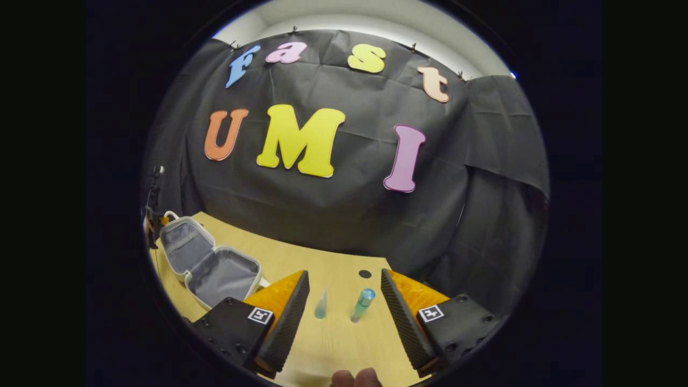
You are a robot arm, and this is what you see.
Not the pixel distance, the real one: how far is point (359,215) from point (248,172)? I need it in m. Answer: approximately 0.587 m
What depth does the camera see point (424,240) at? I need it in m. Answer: approximately 0.885 m
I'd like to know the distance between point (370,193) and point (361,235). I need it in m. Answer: approximately 0.240 m
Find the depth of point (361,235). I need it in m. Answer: approximately 0.859 m
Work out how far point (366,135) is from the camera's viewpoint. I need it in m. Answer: approximately 0.715 m
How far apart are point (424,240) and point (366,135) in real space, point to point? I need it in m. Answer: approximately 0.687 m
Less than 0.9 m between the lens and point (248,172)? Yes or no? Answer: yes
